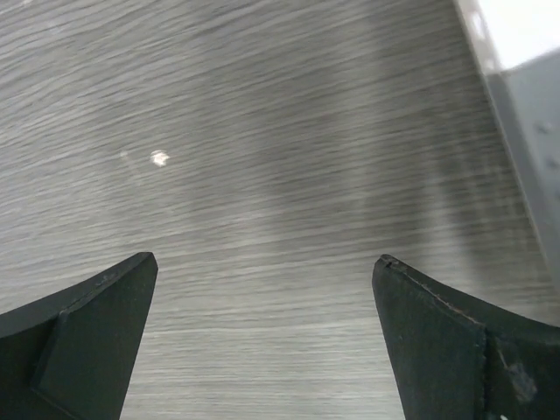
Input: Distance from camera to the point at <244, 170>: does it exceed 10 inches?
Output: no
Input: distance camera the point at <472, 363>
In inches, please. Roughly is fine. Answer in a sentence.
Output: The point at <472, 363> sits 3 inches from the camera.
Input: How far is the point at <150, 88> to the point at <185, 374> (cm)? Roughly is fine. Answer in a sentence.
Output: distance from the point at <150, 88> to the point at <185, 374> is roughly 16 centimeters
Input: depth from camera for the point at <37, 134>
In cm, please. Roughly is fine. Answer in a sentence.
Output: Relative to the camera, the point at <37, 134> sits at a depth of 19 centimeters.
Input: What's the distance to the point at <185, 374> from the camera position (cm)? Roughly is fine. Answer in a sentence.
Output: The estimated depth of the point at <185, 374> from the camera is 21 centimeters.
